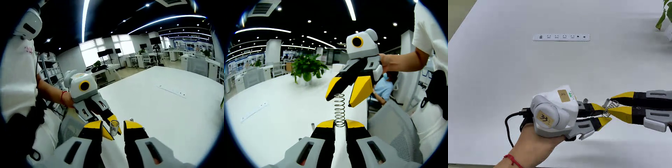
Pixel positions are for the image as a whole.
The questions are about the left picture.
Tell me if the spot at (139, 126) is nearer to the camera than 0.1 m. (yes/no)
yes
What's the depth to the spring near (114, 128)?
114 mm
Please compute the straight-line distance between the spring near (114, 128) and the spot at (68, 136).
266 mm
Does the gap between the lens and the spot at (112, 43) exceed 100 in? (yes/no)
yes
